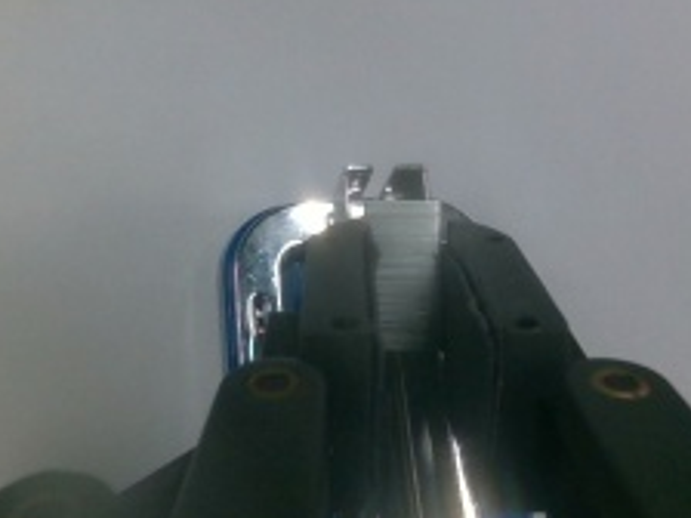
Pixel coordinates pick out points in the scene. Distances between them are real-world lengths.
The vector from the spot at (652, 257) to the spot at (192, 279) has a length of 108 millimeters.
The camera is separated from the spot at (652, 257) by 161 millimeters.
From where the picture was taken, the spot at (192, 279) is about 146 millimeters away.
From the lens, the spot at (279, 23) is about 169 millimeters away.
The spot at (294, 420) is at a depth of 64 millimeters.
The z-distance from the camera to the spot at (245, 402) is 67 millimeters.
